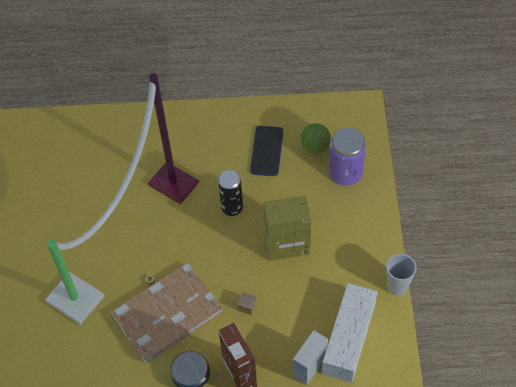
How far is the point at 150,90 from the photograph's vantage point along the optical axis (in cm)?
209.8

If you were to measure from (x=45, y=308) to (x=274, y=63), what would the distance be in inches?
64.43

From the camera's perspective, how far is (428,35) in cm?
367.1

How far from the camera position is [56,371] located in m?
2.190

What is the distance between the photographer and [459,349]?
301.1 centimetres

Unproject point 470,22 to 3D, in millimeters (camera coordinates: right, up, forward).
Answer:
(797, 640, 3696)

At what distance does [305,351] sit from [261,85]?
1652 mm

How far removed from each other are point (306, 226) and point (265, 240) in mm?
162

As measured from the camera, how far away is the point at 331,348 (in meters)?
2.124

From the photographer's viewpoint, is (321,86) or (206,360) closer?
(206,360)

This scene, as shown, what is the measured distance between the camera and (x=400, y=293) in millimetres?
2245

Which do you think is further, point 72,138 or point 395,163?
point 395,163

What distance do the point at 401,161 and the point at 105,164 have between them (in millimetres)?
1256

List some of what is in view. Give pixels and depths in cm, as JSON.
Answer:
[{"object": "book", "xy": [166, 313], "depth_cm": 223.5}]

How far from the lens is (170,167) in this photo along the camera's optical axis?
2359mm

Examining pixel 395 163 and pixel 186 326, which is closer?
pixel 186 326

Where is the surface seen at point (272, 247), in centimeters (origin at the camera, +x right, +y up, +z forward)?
(3.4, -12.5, 226.7)

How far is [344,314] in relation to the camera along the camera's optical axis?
2166 mm
